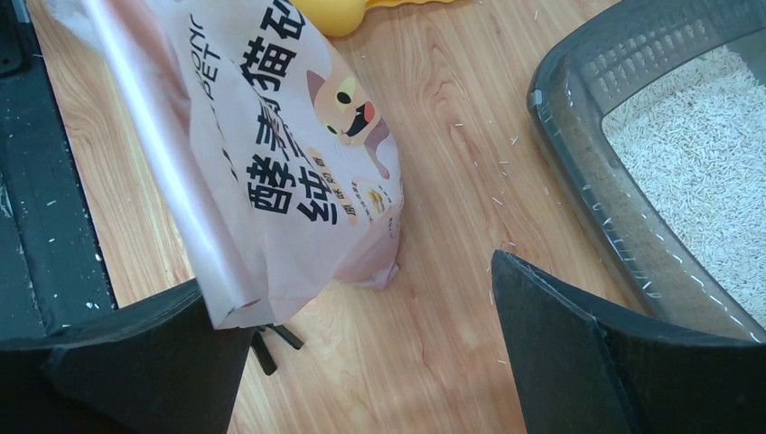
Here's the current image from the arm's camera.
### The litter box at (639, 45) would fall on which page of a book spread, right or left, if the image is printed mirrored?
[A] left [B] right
A

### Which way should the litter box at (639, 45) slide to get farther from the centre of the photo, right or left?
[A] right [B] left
A

